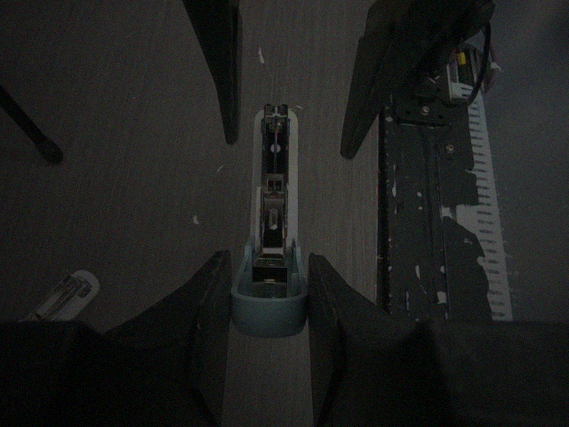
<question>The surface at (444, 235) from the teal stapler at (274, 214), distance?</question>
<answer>about 0.313 meters</answer>
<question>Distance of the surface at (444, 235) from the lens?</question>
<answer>about 0.415 meters</answer>
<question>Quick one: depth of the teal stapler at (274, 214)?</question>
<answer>about 0.157 meters</answer>
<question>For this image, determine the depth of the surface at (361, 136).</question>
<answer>about 0.193 meters</answer>
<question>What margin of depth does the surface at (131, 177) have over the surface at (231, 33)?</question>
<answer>about 0.253 meters</answer>
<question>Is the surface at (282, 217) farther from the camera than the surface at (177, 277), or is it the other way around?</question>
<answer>the surface at (177, 277)</answer>
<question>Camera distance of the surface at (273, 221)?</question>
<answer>about 0.156 meters</answer>
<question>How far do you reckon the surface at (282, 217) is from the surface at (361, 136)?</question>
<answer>about 0.067 meters</answer>
